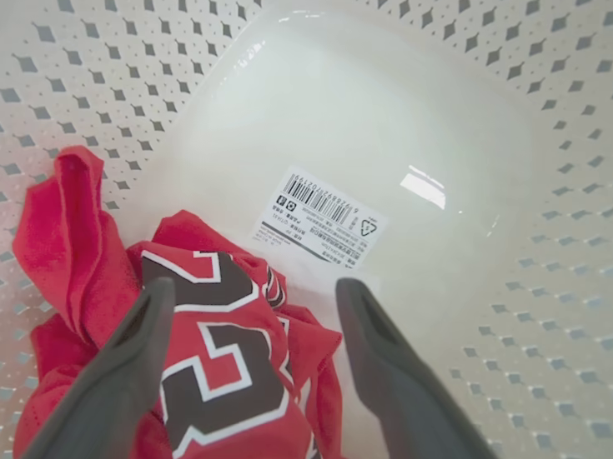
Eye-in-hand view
How far into the scene is the spot at pixel <389, 263>, counting from the camera? I need it in mm. Leave out the unit.
232
Give me the depth of the red jersey located at <224, 376>. I need it in mm. Leave out the unit.
132
Camera-to-spot at pixel <211, 392> range? I need it in mm. Leave out the unit.
128
I'd like to know the distance between the red jersey located at <224, 376> and the spot at pixel <272, 116>. I need it in mm. Leave out the unit.
160
Report the depth value at the spot at pixel <598, 18>. I need it in mm. Leave out the unit.
146
